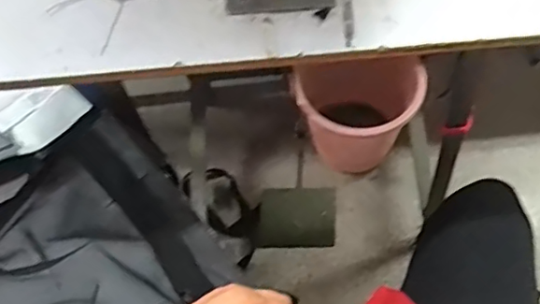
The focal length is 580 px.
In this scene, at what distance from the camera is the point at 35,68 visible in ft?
1.639

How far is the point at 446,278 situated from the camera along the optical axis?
22.83 inches

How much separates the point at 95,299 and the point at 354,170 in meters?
0.692

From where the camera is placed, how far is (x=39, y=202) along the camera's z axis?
0.656m

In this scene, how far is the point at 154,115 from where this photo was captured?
1.253m

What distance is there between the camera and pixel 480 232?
0.579 meters

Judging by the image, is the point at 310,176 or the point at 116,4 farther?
the point at 310,176

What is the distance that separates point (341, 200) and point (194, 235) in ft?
1.847

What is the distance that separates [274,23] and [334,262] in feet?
2.263

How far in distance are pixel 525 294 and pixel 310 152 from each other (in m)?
0.682

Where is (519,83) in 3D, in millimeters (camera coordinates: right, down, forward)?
(558, -152, 1235)

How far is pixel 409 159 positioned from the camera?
1.113m

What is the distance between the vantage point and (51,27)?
1.704ft

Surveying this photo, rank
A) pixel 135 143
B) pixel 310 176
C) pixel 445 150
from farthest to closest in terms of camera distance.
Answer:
pixel 310 176
pixel 445 150
pixel 135 143

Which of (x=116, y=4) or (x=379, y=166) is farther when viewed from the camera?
(x=379, y=166)

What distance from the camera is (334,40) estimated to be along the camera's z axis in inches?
19.16

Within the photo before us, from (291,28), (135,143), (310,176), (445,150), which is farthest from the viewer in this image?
(310,176)

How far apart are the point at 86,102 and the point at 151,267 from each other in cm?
20.5

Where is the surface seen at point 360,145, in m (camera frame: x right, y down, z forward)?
(0.162, -0.010, 1.005)

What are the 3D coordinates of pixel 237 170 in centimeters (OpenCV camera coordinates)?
(-5.9, 4.0, 118.7)

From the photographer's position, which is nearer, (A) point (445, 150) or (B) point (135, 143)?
(B) point (135, 143)

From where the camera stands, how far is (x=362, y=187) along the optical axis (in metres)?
1.139

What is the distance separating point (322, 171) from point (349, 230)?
0.129 meters
